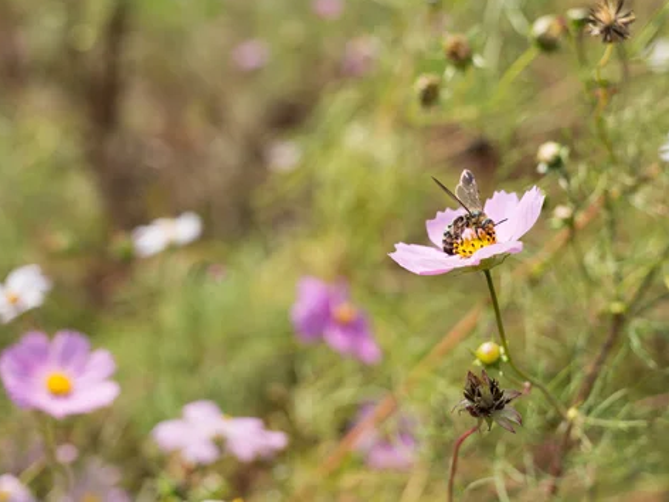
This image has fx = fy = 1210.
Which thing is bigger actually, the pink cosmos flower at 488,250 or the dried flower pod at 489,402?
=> The pink cosmos flower
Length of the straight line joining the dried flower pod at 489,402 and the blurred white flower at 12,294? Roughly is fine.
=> 36 centimeters
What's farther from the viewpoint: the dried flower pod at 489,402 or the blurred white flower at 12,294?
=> The blurred white flower
